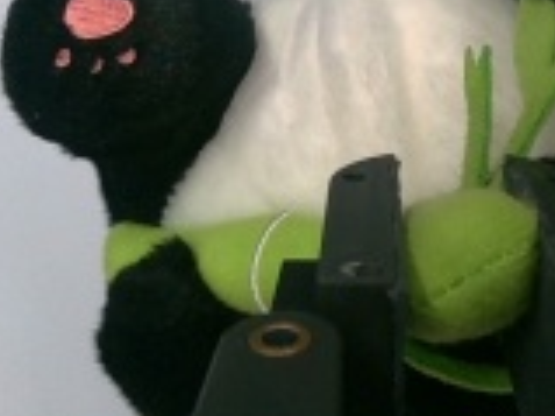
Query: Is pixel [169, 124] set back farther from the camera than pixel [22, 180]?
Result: no
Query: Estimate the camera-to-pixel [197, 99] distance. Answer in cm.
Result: 17 cm
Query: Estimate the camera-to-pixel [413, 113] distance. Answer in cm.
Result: 15 cm
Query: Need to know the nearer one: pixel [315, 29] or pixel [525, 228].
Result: pixel [525, 228]
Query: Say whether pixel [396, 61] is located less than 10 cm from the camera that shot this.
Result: no
